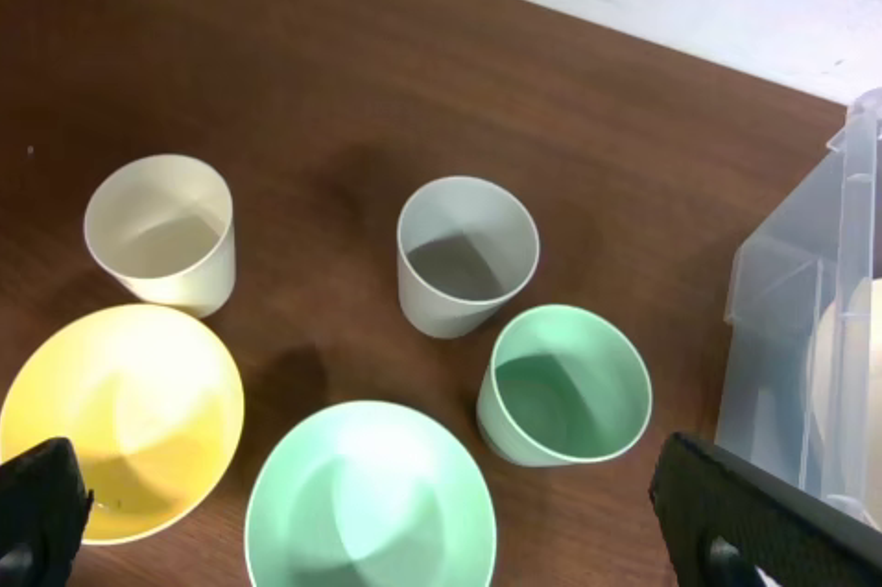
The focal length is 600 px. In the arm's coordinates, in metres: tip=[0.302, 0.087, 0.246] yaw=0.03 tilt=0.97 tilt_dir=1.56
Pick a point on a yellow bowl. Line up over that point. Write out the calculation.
Yellow bowl: pixel (126, 386)
Going straight down, the gripper lands at: (342, 554)
Error right in the image ≈ -0.130 m
Error up in the image ≈ 0.087 m
Image right, in the arm's axes = (cos(yaw), sin(yaw)) = (cos(0.03), sin(0.03)) = (1.000, 0.030)
Image up, in the arm's axes = (-sin(yaw), cos(yaw)) = (-0.030, 1.000)
Move = error right × image right + error up × image up = -0.130 × (1.000, 0.030) + 0.087 × (-0.030, 1.000) = (-0.133, 0.083) m
Target = tip + move = (0.302, 0.087) + (-0.133, 0.083) = (0.169, 0.170) m
Length of the move = √((-0.133)² + 0.083²) = 0.157 m
Lined up before the move (within 0.02 m)? 0.157 ≥ 0.02, so no
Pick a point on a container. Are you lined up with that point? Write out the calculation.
Container: pixel (868, 224)
Going straight down, the gripper lands at: (342, 554)
Error right in the image ≈ 0.224 m
Error up in the image ≈ 0.124 m
Image right, in the arm's axes = (cos(yaw), sin(yaw)) = (cos(0.03), sin(0.03)) = (1.000, 0.030)
Image up, in the arm's axes = (-sin(yaw), cos(yaw)) = (-0.030, 1.000)
Move = error right × image right + error up × image up = 0.224 × (1.000, 0.030) + 0.124 × (-0.030, 1.000) = (0.220, 0.131) m
Target = tip + move = (0.302, 0.087) + (0.220, 0.131) = (0.522, 0.218) m
Length of the move = √(0.220² + 0.131²) = 0.256 m
Lined up (within 0.02 m)? 0.256 ≥ 0.02, so no
